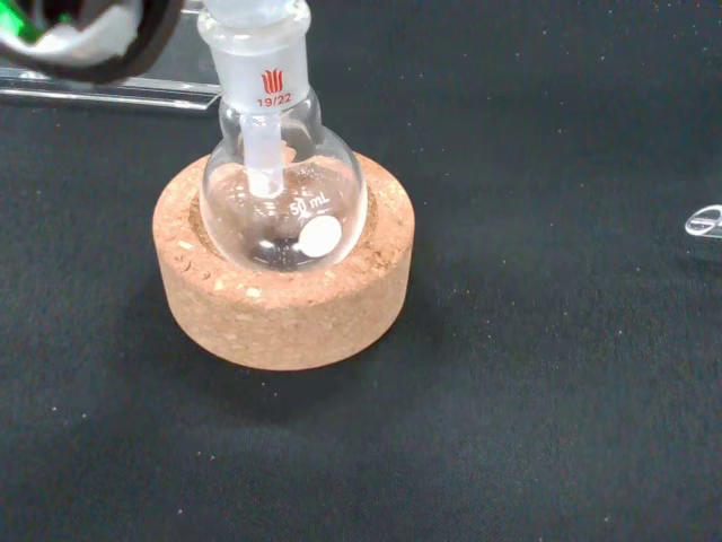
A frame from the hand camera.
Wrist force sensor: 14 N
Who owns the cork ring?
Can't tell from the photo.
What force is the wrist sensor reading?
The wrist force sensor reads 14 N.
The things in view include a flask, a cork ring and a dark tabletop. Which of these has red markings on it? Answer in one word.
Flask
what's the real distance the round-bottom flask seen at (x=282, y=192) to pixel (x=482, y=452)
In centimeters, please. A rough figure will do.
9 cm.
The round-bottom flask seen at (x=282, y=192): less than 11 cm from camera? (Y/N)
N.
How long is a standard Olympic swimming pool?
A standard Olympic swimming pool is 50 metres long.
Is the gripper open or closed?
I can't tell, because the gripper's jaws can't be seen clearly in this photo.
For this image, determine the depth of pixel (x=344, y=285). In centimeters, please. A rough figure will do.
19 cm.
